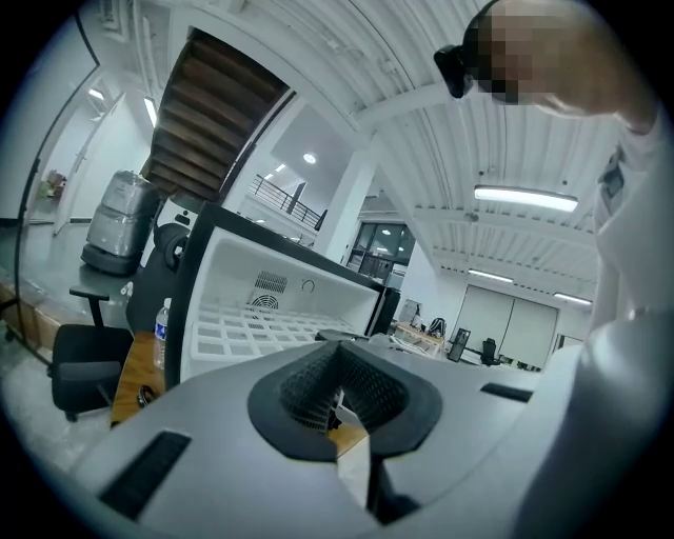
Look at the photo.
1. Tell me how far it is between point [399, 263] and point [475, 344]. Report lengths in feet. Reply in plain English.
A straight line from point [399, 263] to point [475, 344] would be 13 feet long.
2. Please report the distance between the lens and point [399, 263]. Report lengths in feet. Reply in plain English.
The depth of point [399, 263] is 20 feet.
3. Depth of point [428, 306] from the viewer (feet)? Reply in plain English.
Looking through the camera, point [428, 306] is about 18 feet away.
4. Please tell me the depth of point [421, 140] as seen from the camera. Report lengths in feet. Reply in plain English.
Point [421, 140] sits 4 feet from the camera.
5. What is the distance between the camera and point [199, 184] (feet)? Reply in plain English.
The image puts point [199, 184] at a depth of 6 feet.
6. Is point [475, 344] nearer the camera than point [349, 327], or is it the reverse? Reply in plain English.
Of point [475, 344] and point [349, 327], the one in front from the camera's view is point [349, 327].
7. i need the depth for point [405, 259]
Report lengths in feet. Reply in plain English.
The camera is separated from point [405, 259] by 19 feet.
